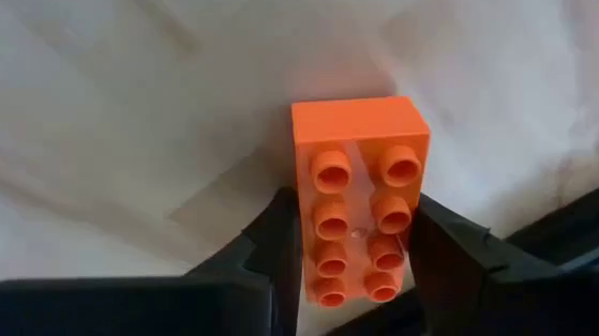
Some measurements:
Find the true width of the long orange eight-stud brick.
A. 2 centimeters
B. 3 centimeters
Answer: B
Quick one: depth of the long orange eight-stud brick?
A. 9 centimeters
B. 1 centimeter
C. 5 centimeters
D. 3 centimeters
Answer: A
